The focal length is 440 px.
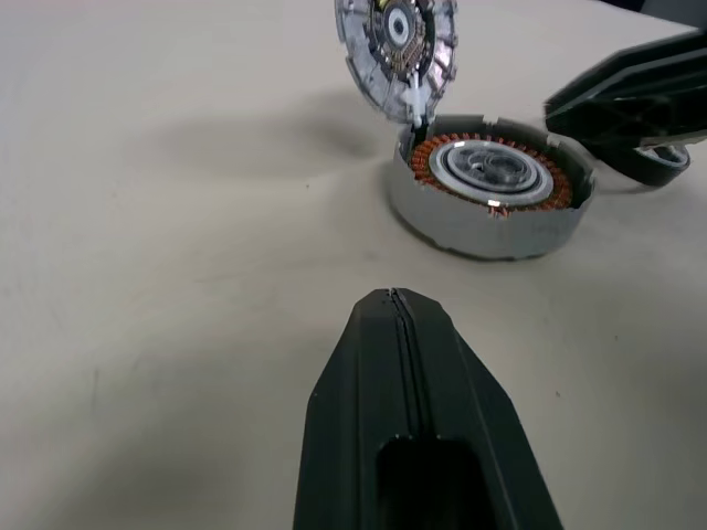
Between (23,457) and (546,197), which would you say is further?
(546,197)

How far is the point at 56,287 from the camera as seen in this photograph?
0.505ft

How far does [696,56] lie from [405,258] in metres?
0.12

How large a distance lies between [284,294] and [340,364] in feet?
0.31

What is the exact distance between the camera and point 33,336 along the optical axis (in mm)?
139

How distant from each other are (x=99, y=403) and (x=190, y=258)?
0.06 m

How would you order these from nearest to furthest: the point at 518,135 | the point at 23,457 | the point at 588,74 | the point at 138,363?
the point at 23,457 → the point at 138,363 → the point at 588,74 → the point at 518,135

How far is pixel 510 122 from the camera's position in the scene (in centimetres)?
22.9

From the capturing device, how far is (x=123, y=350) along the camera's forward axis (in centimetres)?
13.8

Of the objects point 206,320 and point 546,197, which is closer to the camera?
point 206,320

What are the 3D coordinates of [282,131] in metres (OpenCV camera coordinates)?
(-0.042, -0.080, 0.254)

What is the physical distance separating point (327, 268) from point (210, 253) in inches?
1.86

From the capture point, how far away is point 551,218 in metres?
0.17

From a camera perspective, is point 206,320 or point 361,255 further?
point 361,255

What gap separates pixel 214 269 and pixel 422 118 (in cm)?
12.9

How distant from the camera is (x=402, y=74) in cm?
21.6

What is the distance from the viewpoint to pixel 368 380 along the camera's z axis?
0.06 meters

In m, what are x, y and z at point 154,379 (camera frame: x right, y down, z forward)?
(-0.061, 0.034, 0.131)

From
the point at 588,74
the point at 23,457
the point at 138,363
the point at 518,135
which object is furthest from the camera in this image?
the point at 518,135

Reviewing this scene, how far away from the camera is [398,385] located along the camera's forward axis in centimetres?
6.3

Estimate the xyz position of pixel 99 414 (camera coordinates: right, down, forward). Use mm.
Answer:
(-72, 42, 122)

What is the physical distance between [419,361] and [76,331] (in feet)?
0.41

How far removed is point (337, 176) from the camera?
0.23 m
